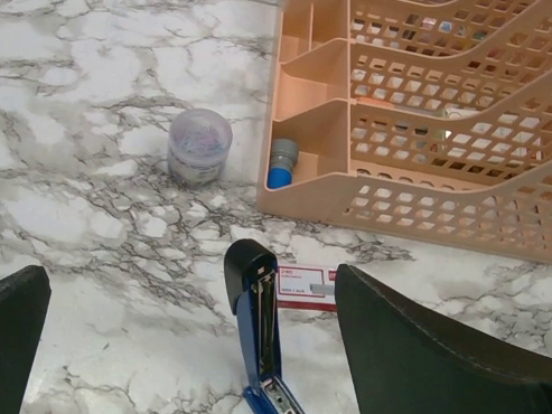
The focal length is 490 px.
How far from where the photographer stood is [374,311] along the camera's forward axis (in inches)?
4.65

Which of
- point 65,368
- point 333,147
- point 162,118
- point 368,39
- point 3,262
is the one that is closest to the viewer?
point 65,368

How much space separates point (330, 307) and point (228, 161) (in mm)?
177

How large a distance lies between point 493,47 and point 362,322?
0.459m

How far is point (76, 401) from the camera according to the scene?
360 millimetres

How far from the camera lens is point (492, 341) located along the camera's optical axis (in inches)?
3.69

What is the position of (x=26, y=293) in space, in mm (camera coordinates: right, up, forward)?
(-67, -23, 121)

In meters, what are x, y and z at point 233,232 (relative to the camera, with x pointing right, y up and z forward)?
(-0.042, -0.024, 0.464)

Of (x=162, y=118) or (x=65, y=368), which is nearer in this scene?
(x=65, y=368)

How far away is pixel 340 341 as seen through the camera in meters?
0.438

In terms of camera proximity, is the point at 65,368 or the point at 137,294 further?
the point at 137,294

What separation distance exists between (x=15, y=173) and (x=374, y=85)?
38.6 centimetres

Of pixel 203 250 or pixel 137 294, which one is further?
pixel 203 250

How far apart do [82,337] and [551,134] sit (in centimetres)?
47.1

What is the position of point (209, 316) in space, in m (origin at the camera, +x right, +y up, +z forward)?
(-0.059, -0.095, 0.419)

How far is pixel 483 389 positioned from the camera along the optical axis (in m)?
0.073

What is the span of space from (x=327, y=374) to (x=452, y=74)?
0.342 meters

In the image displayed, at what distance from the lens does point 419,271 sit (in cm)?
49.3

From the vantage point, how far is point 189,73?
54.6 cm

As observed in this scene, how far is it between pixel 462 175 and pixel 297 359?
0.904 feet

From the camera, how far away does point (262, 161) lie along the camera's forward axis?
1.584 ft

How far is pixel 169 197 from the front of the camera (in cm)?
46.5

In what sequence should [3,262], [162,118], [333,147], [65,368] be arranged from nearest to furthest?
1. [65,368]
2. [3,262]
3. [333,147]
4. [162,118]
